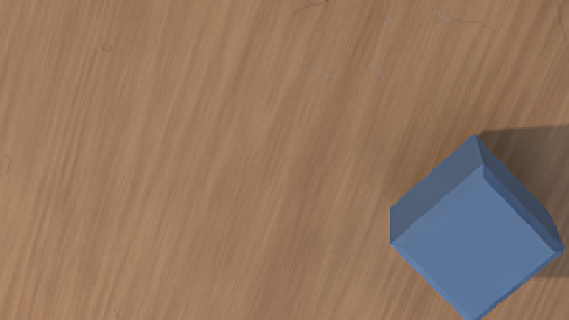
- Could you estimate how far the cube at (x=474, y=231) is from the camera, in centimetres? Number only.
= 17.3
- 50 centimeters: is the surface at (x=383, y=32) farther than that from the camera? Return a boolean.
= False
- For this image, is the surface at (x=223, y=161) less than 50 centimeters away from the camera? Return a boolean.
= True
